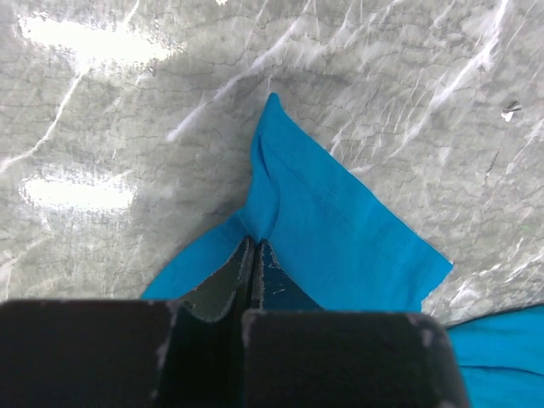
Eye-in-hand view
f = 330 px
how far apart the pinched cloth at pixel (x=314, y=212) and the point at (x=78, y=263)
It comes to 12.6 cm.
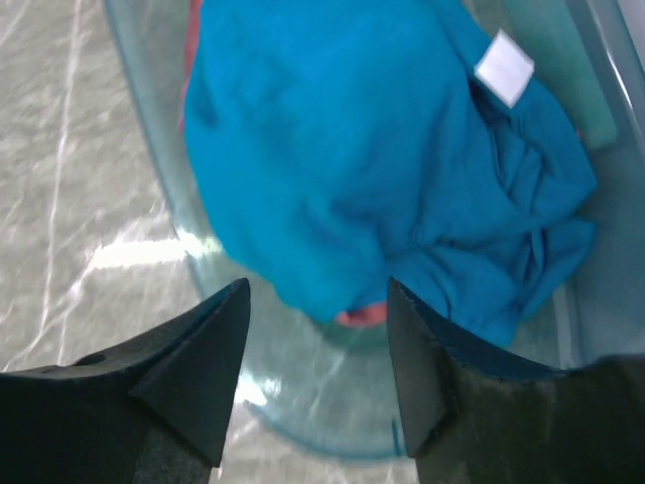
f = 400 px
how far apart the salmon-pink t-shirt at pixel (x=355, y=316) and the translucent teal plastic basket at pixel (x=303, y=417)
It comes to 9.8 cm.
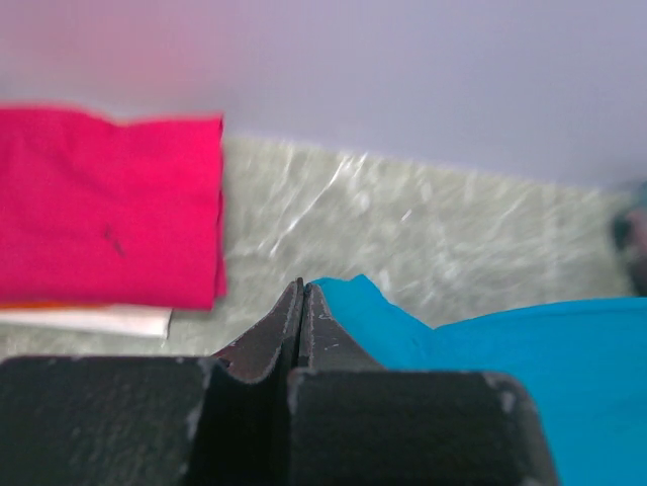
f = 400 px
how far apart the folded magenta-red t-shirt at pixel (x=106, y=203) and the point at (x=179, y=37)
It comes to 17.3 cm.
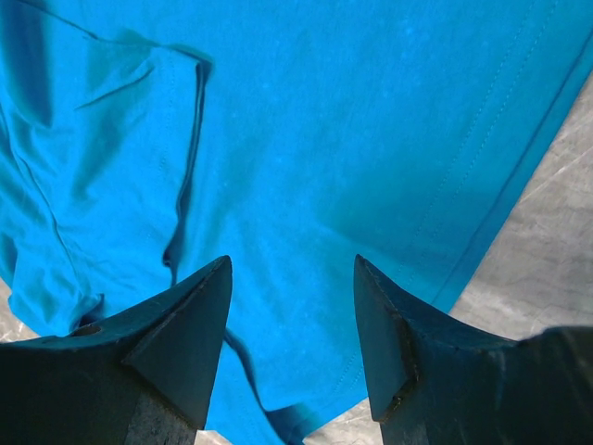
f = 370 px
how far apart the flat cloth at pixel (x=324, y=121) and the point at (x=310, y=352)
It comes to 13.5 cm.
